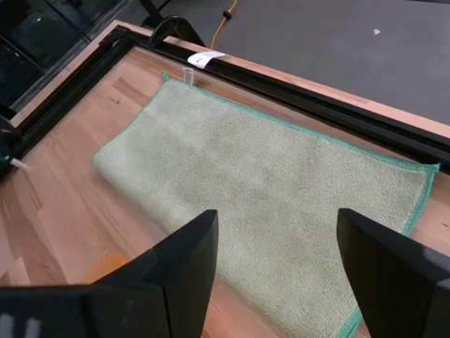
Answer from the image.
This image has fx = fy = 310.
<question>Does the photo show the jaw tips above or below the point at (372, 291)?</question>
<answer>Above.</answer>
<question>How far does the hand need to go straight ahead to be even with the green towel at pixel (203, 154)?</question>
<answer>About 26.7 centimeters.</answer>
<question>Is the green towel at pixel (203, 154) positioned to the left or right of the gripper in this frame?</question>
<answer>Left.</answer>
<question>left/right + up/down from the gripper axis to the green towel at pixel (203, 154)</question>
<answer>6.9 centimeters to the left; 5.9 centimeters down.</answer>
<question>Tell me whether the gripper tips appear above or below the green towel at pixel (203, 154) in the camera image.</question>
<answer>Below.</answer>
